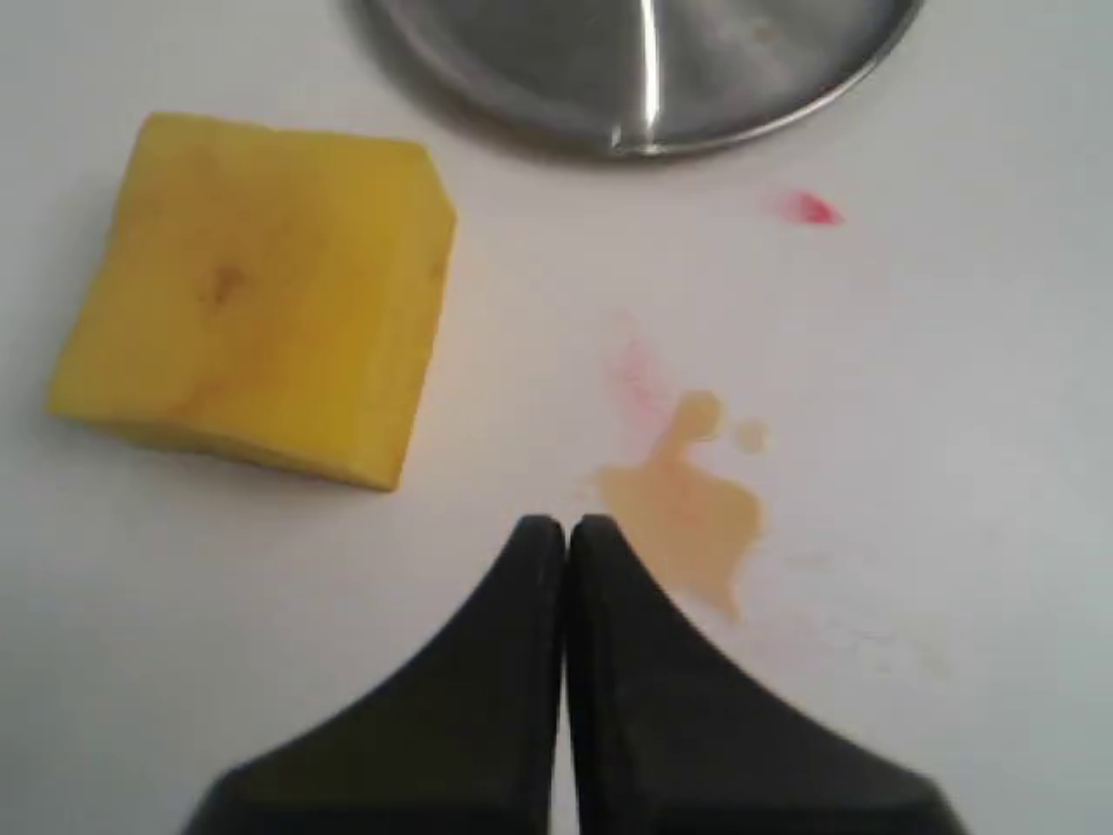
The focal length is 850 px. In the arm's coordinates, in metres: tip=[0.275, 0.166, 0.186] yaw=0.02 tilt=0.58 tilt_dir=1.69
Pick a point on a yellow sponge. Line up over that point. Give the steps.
Yellow sponge: at (263, 296)
Going straight down, the gripper lands at: (582, 591)
Offset right in the image ≈ -0.102 m
Offset up in the image ≈ 0.092 m
Image right, in the arm's axes = (cos(yaw), sin(yaw)) = (cos(0.02), sin(0.02)) = (1.000, 0.020)
Image up, in the arm's axes = (-sin(yaw), cos(yaw)) = (-0.020, 1.000)
Move = offset right × image right + offset up × image up = -0.102 × (1.000, 0.020) + 0.092 × (-0.020, 1.000) = (-0.104, 0.090) m
Goal = tip + move = (0.275, 0.166) + (-0.104, 0.090) = (0.171, 0.256) m
Length of the move = √((-0.104)² + 0.090²) = 0.138 m
Lined up to begin with (within 0.02 m)? 0.138 ≥ 0.02, so no
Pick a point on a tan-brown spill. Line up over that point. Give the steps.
Tan-brown spill: at (687, 503)
Going straight down, the gripper lands at: (582, 591)
Offset right in the image ≈ 0.040 m
Offset up in the image ≈ 0.032 m
Image right, in the arm's axes = (cos(yaw), sin(yaw)) = (cos(0.02), sin(0.02)) = (1.000, 0.020)
Image up, in the arm's axes = (-sin(yaw), cos(yaw)) = (-0.020, 1.000)
Move = offset right × image right + offset up × image up = 0.040 × (1.000, 0.020) + 0.032 × (-0.020, 1.000) = (0.039, 0.033) m
Goal = tip + move = (0.275, 0.166) + (0.039, 0.033) = (0.314, 0.199) m
Length of the move = √(0.039² + 0.033²) = 0.051 m
Lined up to begin with (within 0.02 m)? 0.051 ≥ 0.02, so no
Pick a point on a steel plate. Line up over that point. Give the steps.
Steel plate: at (644, 63)
Going straight down, the gripper lands at: (582, 591)
Offset right in the image ≈ 0.025 m
Offset up in the image ≈ 0.221 m
Image right, in the arm's axes = (cos(yaw), sin(yaw)) = (cos(0.02), sin(0.02)) = (1.000, 0.020)
Image up, in the arm's axes = (-sin(yaw), cos(yaw)) = (-0.020, 1.000)
Move = offset right × image right + offset up × image up = 0.025 × (1.000, 0.020) + 0.221 × (-0.020, 1.000) = (0.021, 0.222) m
Goal = tip + move = (0.275, 0.166) + (0.021, 0.222) = (0.296, 0.388) m
Length of the move = √(0.021² + 0.222²) = 0.223 m
Lined up to begin with (within 0.02 m)? 0.223 ≥ 0.02, so no
